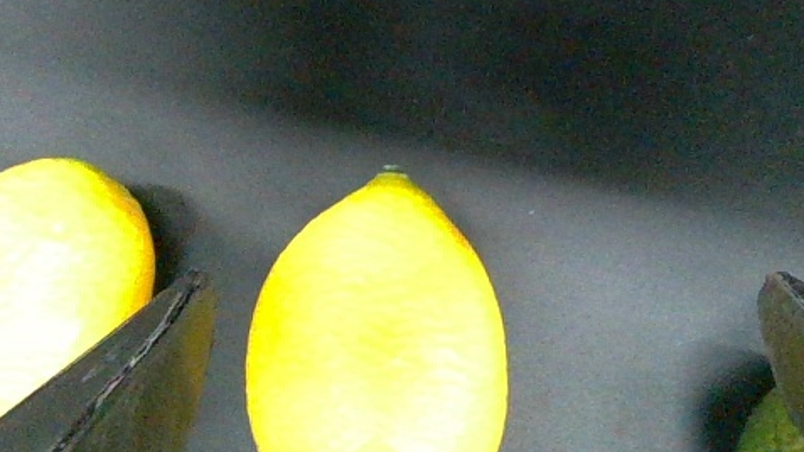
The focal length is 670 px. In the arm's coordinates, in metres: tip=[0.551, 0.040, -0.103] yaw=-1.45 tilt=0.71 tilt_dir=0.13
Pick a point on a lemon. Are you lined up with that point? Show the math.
Lemon: at (380, 382)
Going straight down, the gripper lands at: (459, 286)
Gap right in the image ≈ -0.019 m
Gap up in the image ≈ -0.021 m
Image right, in the arm's axes = (cos(yaw), sin(yaw)) = (cos(-1.45), sin(-1.45)) = (0.121, -0.993)
Image up, in the arm's axes = (-sin(yaw), cos(yaw)) = (0.993, 0.121)
Move = gap right × image right + gap up × image up = -0.019 × (0.121, -0.993) + (-0.021) × (0.993, 0.121) = (-0.023, 0.016) m
New position = tip + move = (0.551, 0.040) + (-0.023, 0.016) = (0.528, 0.056) m
Length of the move = √((-0.023)² + 0.016²) = 0.028 m
Lined up (within 0.02 m)? 0.028 ≥ 0.02, so no
